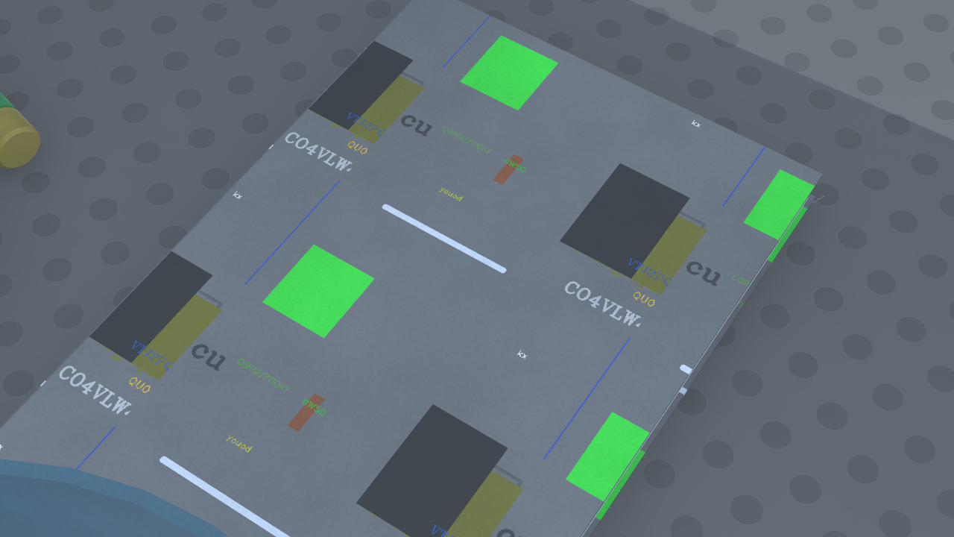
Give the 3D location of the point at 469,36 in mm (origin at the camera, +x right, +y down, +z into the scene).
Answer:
(-2, -71, 443)

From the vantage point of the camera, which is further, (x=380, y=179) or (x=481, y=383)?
(x=380, y=179)

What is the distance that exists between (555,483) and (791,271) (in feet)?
0.329

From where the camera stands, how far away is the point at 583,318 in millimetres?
385

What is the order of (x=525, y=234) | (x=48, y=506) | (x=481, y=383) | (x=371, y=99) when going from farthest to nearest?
(x=371, y=99) → (x=525, y=234) → (x=481, y=383) → (x=48, y=506)

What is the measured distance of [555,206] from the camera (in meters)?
0.406

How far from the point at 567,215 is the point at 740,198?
4.9 centimetres

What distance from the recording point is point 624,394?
0.371m

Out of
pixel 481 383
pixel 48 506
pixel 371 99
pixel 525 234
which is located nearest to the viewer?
pixel 48 506

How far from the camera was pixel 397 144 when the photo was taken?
0.419 meters

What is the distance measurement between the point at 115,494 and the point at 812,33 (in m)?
0.287

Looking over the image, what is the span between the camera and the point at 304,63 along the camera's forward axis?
1.483ft

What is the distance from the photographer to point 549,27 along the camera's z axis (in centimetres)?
46.1

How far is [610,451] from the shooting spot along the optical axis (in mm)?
362

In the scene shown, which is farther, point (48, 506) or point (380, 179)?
point (380, 179)

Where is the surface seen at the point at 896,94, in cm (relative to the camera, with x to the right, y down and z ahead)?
(12.9, -5.4, 44.6)

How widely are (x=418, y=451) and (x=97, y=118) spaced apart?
0.156 m

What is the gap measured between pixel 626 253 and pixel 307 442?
0.334 ft

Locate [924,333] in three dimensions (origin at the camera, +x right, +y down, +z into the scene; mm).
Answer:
(122, 18, 396)

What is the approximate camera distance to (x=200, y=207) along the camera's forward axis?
420mm

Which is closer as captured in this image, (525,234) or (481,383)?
(481,383)

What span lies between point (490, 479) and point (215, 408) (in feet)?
0.238

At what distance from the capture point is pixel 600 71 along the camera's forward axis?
0.435 m
